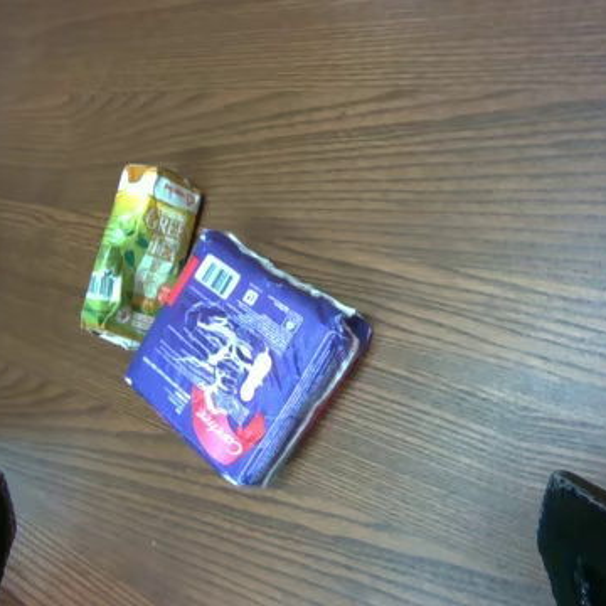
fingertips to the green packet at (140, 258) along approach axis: 12.6 inches
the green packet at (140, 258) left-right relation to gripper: left
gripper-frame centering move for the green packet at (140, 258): 4.1 inches to the left, 2.9 inches down
